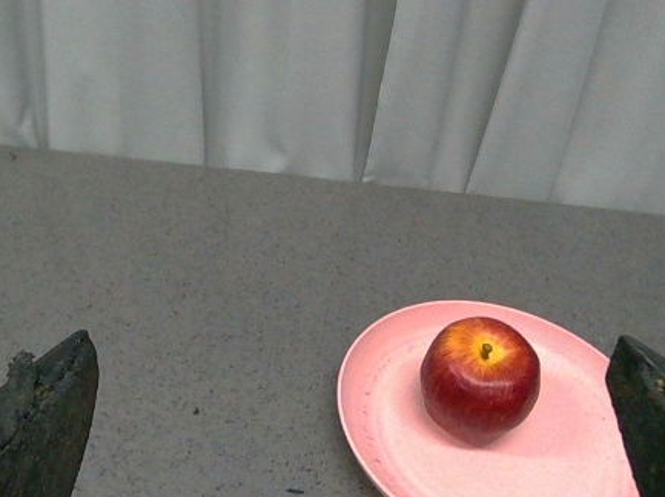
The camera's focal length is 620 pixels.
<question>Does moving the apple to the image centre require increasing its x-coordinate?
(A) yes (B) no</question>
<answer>(B) no</answer>
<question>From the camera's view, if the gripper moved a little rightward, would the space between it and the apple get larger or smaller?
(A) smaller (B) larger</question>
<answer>(A) smaller</answer>
